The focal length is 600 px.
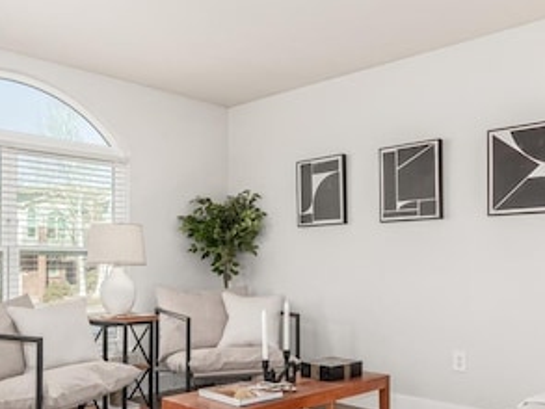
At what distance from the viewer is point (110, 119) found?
4343mm

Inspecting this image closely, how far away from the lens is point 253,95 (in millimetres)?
4975

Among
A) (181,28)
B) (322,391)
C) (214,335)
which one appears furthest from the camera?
(214,335)

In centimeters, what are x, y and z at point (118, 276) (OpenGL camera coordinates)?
(-102, -47, -383)

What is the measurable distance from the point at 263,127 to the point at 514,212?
2.08 meters

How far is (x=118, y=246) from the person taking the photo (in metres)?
3.65

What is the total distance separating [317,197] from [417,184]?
0.77 metres

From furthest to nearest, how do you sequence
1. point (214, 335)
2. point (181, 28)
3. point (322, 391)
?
point (214, 335)
point (181, 28)
point (322, 391)

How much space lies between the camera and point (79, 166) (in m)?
4.16

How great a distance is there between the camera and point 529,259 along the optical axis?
3.67 metres

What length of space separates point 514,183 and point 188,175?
2348mm

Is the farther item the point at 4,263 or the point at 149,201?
the point at 149,201

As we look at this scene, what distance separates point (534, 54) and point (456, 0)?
2.15ft

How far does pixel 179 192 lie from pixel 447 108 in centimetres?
202

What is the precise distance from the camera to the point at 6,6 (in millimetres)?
3073

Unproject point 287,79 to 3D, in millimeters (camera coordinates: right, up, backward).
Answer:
(83, 910, -4567)

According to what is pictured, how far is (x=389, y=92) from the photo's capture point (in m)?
4.32

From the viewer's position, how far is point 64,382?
2.75 meters

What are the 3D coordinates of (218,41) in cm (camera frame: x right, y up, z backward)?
(-35, 98, -374)

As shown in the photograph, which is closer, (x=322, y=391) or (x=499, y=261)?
(x=322, y=391)

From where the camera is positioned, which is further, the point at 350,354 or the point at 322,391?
the point at 350,354

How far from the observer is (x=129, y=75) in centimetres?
432

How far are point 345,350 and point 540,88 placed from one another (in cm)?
205
